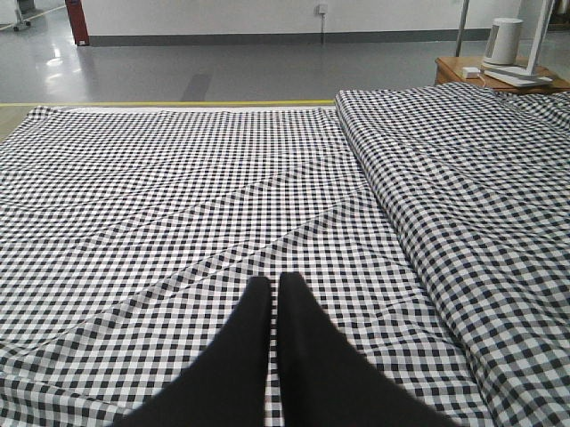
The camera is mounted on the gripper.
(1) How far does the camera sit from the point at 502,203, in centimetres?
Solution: The point at 502,203 has a depth from the camera of 81.7 centimetres.
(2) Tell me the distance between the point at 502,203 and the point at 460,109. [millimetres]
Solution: As the crow flies, the point at 502,203 to the point at 460,109 is 509 millimetres.
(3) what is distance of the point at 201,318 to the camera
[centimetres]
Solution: From where the picture was taken, the point at 201,318 is about 66.0 centimetres away.
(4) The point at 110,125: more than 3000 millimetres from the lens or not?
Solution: No
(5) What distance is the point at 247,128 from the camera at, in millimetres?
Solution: The point at 247,128 sits 1262 millimetres from the camera.
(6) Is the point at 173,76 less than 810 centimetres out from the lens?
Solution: Yes
